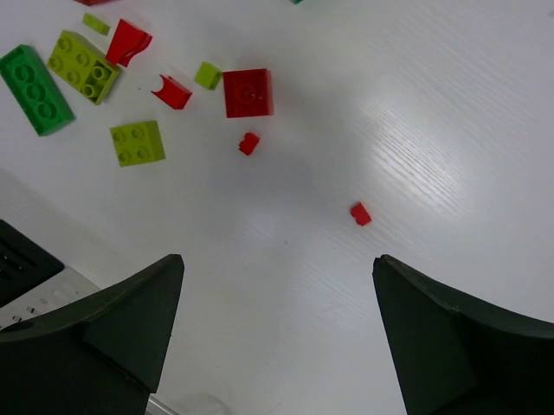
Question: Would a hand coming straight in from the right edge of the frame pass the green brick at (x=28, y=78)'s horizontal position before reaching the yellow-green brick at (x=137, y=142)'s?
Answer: no

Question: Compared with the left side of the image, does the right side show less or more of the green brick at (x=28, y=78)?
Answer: less

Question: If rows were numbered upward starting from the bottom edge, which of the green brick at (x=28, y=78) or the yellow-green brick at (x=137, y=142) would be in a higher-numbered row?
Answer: the green brick

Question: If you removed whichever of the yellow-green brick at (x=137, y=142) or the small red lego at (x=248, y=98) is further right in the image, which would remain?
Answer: the yellow-green brick

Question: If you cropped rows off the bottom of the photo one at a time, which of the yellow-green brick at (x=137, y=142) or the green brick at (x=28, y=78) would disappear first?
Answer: the yellow-green brick

